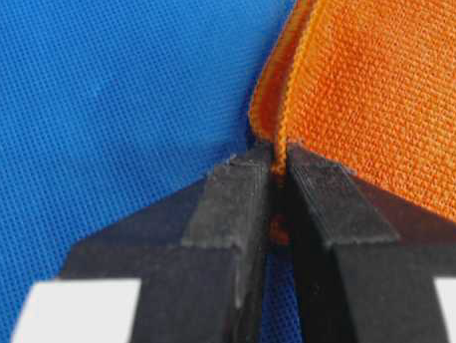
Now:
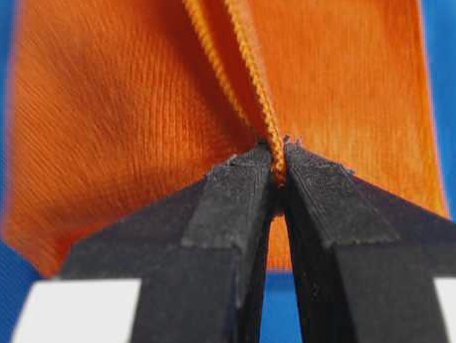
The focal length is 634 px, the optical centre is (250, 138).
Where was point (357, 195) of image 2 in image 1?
on the gripper
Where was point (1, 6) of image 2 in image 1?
out of view
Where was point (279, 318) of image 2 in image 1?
out of view
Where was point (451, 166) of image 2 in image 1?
out of view
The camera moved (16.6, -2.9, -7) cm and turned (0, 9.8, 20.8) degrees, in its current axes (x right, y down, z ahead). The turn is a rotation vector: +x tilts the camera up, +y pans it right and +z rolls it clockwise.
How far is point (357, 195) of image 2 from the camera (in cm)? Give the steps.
In image 1: it moves with the camera, so can't triangulate
Depth ≈ 10.5 cm
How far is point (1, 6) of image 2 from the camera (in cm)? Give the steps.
In image 1: out of view, so can't triangulate
Depth ≈ 27.5 cm
